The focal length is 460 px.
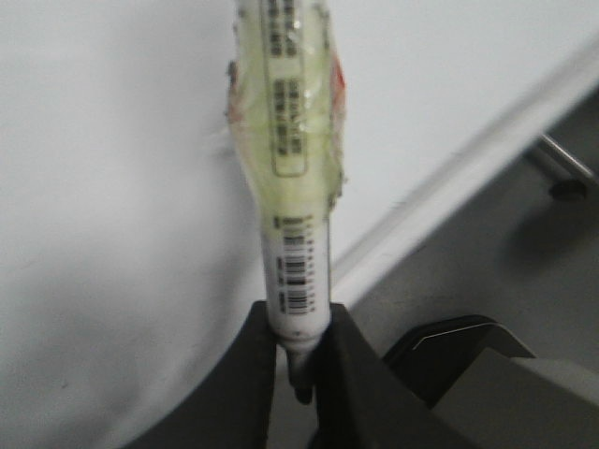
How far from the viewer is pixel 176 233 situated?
0.476 feet

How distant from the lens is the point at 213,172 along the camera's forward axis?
5.74 inches

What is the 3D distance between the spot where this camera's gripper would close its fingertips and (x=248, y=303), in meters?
0.05

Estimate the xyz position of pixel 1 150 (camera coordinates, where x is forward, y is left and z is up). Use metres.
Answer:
(0.120, 0.077, 0.014)

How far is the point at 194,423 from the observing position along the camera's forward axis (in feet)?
0.21

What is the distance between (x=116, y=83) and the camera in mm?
128

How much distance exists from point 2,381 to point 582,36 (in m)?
0.26

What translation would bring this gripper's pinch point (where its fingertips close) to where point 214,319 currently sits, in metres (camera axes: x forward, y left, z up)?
(0.042, 0.029, -0.006)

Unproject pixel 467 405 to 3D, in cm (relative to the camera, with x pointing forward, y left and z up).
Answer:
(72.3, -26.0, -31.0)

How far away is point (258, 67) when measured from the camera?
7.1 cm

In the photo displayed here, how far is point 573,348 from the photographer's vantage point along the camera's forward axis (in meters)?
1.01

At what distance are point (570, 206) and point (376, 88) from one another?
1.14 m

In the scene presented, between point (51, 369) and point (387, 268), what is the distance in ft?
0.39

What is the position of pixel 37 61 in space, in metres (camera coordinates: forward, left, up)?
(0.119, 0.067, 0.037)

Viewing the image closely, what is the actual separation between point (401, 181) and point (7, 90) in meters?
0.13

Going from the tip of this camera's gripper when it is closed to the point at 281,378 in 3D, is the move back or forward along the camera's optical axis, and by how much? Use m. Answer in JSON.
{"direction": "forward", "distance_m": 0.024}

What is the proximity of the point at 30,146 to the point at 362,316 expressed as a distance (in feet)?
3.15

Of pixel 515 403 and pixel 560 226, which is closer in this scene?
pixel 515 403

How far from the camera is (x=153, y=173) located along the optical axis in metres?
0.14

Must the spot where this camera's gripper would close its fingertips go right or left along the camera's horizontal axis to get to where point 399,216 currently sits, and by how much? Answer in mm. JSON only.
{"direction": "right", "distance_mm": 39}

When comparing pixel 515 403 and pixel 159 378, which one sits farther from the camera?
pixel 515 403

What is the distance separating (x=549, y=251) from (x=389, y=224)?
1.06m

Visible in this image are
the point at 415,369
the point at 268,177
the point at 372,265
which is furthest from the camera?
the point at 415,369

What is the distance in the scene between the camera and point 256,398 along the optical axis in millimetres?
73

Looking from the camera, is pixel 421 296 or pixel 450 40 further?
pixel 421 296

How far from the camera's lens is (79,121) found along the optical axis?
0.13 metres

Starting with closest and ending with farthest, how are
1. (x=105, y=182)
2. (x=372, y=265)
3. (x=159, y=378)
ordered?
(x=105, y=182), (x=159, y=378), (x=372, y=265)
